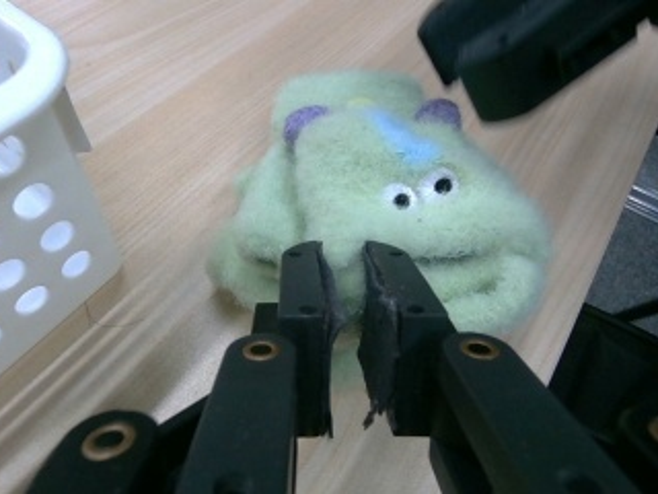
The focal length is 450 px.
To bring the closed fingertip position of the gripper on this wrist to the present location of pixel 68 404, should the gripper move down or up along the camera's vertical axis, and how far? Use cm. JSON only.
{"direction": "down", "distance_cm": 3.8}

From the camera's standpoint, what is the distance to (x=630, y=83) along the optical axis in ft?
0.786

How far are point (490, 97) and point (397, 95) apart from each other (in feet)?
0.113

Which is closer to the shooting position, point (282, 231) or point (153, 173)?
point (282, 231)

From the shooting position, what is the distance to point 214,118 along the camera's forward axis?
19.6 centimetres

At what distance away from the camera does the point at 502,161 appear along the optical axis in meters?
0.200

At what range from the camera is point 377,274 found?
3.46 inches

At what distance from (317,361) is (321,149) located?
5.7cm

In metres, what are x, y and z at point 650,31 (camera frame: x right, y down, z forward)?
(0.186, -0.125, 0.267)

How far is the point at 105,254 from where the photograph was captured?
13.5 cm

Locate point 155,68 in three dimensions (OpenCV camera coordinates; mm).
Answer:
(-84, -86, 210)

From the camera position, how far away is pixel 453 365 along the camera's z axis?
65 millimetres

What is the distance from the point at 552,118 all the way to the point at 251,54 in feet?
0.493

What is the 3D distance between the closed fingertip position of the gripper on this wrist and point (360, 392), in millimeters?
37

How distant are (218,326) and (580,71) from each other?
123mm

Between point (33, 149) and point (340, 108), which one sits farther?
point (340, 108)

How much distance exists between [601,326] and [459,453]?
31.8cm

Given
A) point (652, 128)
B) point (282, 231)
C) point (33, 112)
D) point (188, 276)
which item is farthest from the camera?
point (652, 128)

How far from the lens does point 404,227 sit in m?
0.103

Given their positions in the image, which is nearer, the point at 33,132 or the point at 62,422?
the point at 33,132

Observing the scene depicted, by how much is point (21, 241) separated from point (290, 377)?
8.2 centimetres

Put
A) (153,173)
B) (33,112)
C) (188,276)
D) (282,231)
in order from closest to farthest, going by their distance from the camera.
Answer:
(33,112) < (282,231) < (188,276) < (153,173)

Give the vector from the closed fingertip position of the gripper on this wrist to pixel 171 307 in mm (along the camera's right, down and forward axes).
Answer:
(-56, 13, 32)

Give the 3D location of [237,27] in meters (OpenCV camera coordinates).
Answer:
(-0.049, -0.116, 0.234)

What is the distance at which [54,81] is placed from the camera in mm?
81

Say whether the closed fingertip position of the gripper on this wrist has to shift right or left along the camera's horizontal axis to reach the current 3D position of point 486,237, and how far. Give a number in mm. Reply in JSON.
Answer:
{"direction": "right", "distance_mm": 31}

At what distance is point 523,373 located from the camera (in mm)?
64
